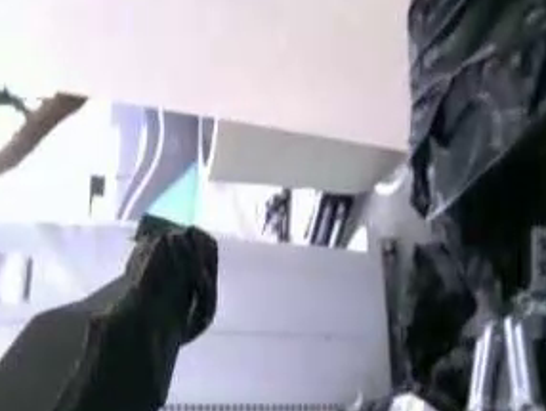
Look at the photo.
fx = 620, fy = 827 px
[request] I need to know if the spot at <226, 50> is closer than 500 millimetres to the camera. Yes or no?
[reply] No.
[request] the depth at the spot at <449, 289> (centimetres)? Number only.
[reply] 107.4
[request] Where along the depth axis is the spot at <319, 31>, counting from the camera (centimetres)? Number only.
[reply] 65.4
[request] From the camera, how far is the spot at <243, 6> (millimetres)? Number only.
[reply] 633
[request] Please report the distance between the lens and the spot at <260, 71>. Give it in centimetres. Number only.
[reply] 70.7
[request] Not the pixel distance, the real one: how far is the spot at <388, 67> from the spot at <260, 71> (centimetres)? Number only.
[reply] 14.3
